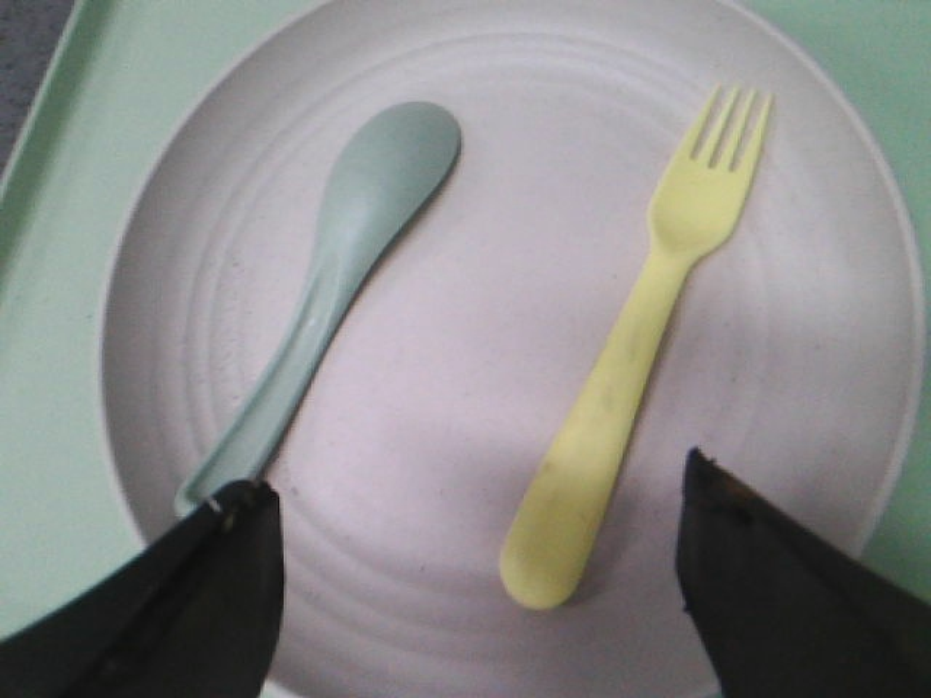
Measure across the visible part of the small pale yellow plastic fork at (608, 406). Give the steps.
Real size ≈ 16.0 cm
Edges: (523, 605), (743, 96)
Size in pixels = √((743 - 523)² + (605 - 96)²) = 555 px
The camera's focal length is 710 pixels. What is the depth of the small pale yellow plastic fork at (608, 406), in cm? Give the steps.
Distance from the camera = focal length · real size / size in pixels = 710 · 16.0 / 555 = 20.5 cm
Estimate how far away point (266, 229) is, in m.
0.241
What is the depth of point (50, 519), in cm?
23.2
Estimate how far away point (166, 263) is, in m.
0.227
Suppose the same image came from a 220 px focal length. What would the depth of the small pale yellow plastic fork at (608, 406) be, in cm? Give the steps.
Distance from the camera = focal length · real size / size in pixels = 220 · 16.0 / 555 = 6.3 cm
